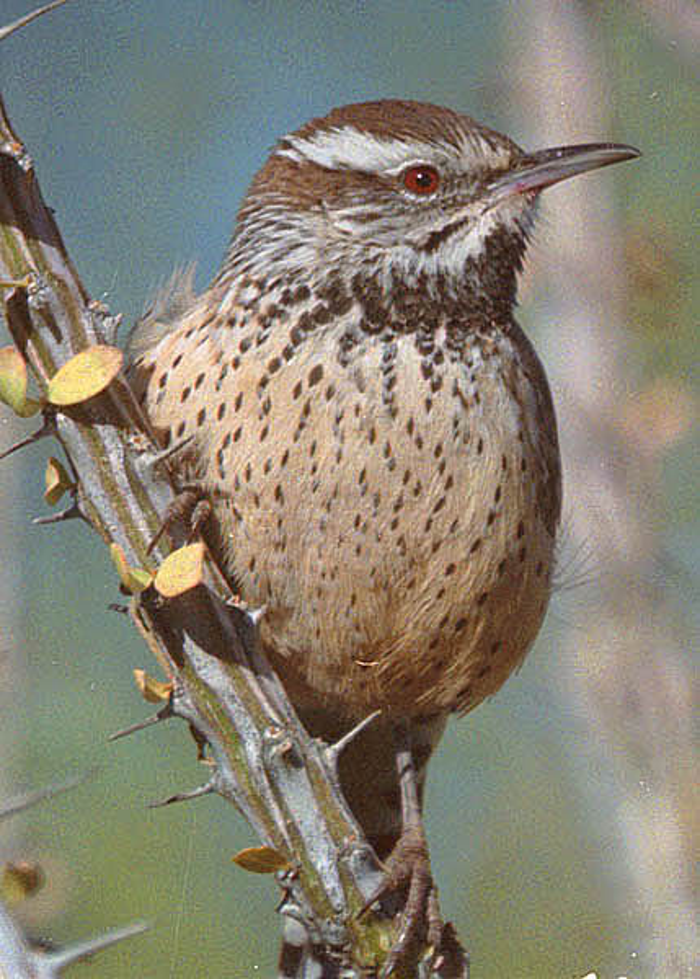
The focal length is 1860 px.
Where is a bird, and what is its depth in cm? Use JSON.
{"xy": [372, 433], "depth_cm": 26.4}
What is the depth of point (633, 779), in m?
0.320
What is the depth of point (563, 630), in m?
0.337
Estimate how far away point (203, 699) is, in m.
0.240
